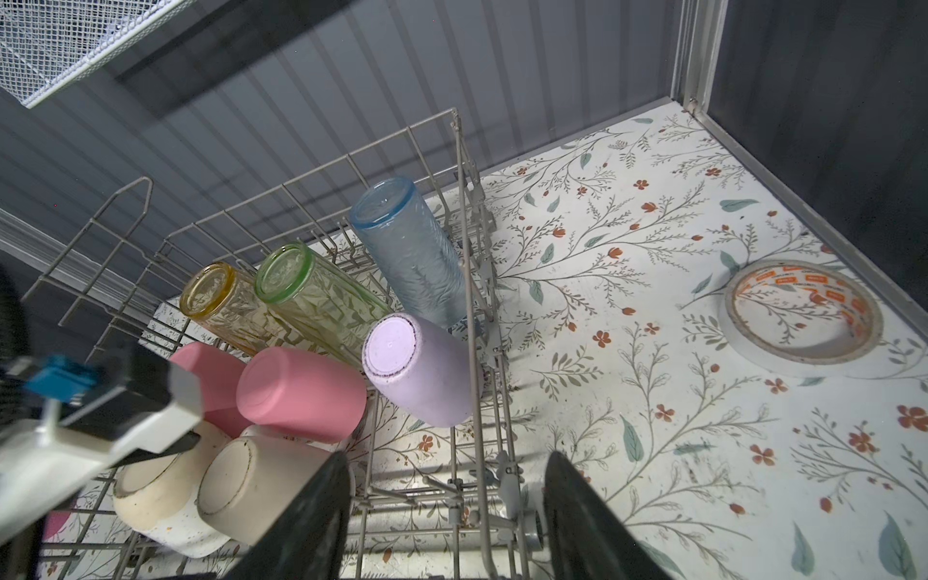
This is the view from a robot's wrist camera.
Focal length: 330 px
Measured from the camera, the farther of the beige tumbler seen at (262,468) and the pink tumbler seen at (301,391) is the pink tumbler.
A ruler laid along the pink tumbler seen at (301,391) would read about 11.8 cm.
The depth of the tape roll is 27.5 cm.
